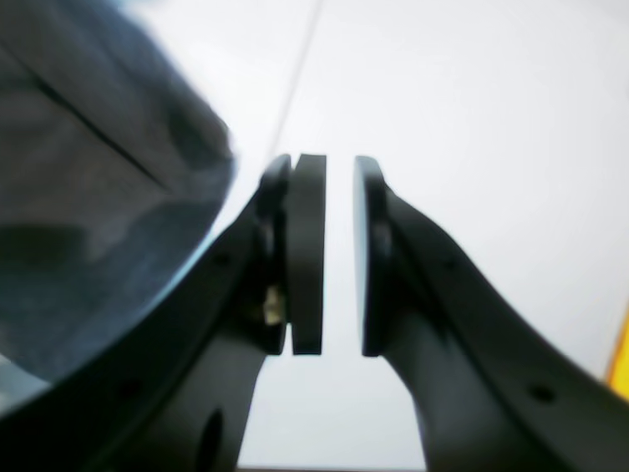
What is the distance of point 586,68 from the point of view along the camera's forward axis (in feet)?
1.03

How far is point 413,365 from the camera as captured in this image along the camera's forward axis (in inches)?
3.25

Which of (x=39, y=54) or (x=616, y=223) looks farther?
(x=616, y=223)

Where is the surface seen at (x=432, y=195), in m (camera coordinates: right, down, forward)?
(0.075, -0.026, 0.287)

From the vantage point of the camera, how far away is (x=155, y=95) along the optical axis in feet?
0.70

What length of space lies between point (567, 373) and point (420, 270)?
0.03 meters

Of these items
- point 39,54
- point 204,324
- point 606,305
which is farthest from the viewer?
point 606,305

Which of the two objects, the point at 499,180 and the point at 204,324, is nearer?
the point at 204,324

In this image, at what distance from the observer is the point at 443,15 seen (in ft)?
0.85

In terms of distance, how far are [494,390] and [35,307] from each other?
0.723 feet

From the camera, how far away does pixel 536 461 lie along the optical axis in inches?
1.93

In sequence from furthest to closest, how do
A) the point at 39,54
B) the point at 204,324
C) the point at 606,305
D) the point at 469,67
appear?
the point at 606,305
the point at 469,67
the point at 39,54
the point at 204,324

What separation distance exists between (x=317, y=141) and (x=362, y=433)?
0.20 meters

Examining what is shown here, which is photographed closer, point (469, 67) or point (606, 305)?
point (469, 67)

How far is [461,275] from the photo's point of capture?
3.05 inches

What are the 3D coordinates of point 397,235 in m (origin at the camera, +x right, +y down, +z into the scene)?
(0.016, 0.000, 0.089)

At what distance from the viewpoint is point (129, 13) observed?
202 millimetres

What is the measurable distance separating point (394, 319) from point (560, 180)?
11.71 inches

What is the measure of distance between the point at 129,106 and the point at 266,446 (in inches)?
8.25

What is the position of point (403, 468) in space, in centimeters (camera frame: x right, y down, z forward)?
(6.6, 17.1, 33.7)

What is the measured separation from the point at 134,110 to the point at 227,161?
4.8 cm

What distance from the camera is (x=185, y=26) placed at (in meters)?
0.21

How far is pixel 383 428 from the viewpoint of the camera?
0.32m
